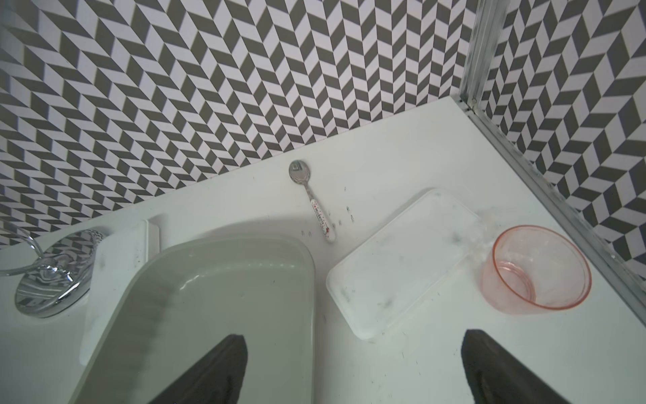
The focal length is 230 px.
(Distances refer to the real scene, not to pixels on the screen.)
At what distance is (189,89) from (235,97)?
7.1 centimetres

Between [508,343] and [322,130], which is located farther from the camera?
[322,130]

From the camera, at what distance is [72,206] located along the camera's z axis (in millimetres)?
469

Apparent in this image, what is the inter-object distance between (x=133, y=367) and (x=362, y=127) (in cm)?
50.6

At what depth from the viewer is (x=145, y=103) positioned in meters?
0.376

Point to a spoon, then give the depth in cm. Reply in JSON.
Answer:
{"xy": [315, 202], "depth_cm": 38.3}

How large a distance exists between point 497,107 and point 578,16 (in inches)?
7.09

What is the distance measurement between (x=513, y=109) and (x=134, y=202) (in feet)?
2.595

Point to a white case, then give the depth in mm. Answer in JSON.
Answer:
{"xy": [402, 262], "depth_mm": 288}

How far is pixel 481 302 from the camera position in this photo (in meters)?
0.267

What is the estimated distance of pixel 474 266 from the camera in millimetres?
290

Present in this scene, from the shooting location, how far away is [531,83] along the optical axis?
14.51 inches

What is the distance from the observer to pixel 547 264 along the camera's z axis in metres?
0.236

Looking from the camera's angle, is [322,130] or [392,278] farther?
[322,130]

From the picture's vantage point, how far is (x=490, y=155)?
37.8cm

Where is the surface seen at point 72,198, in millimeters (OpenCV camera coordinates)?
(-531, -20, 457)

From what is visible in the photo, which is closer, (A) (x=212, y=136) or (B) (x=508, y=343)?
(B) (x=508, y=343)

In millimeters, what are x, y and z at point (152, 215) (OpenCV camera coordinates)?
(-370, 13, 457)

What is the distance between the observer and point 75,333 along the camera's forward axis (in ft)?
1.128
